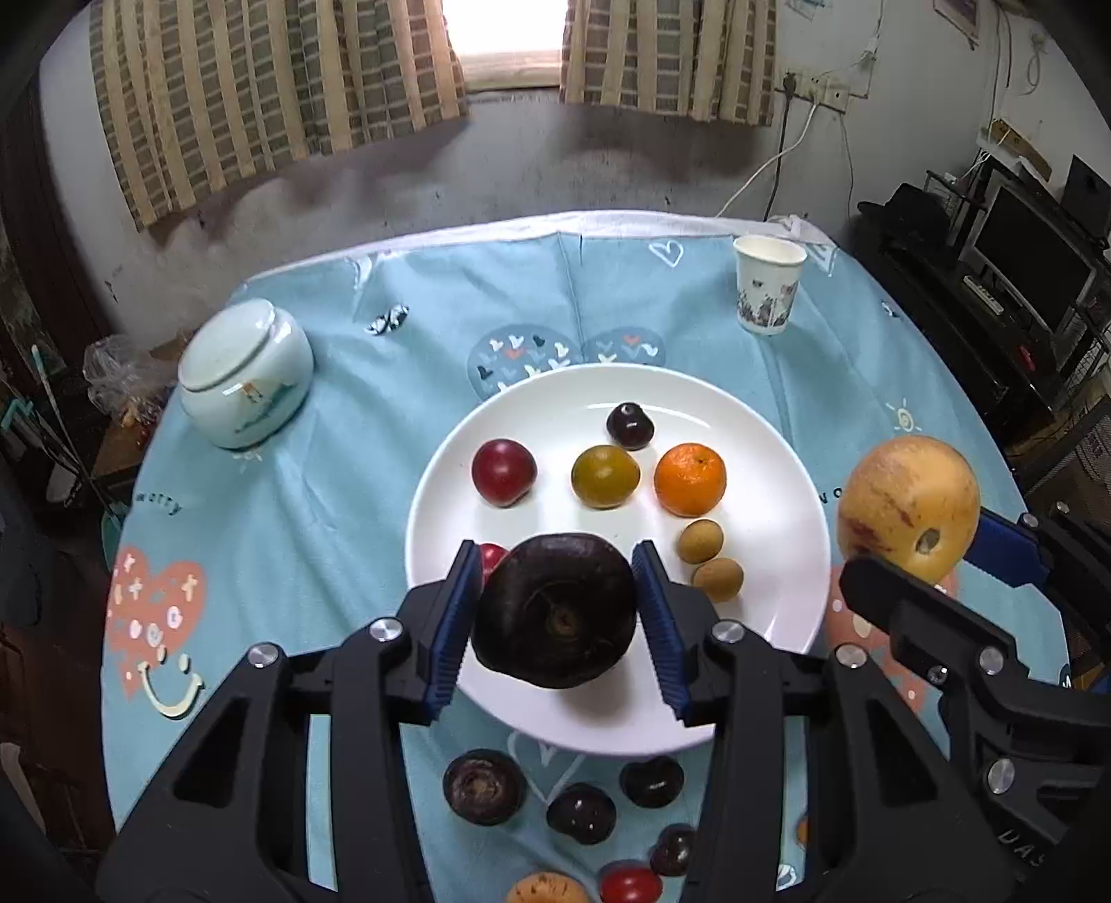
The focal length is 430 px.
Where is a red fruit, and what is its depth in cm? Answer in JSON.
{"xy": [503, 468], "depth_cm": 25.2}
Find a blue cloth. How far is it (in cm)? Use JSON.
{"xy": [291, 528], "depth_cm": 26.0}
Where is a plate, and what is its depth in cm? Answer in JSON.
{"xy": [769, 515], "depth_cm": 25.5}
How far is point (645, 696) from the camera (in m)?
0.198
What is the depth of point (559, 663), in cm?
10.6
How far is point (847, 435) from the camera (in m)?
0.301
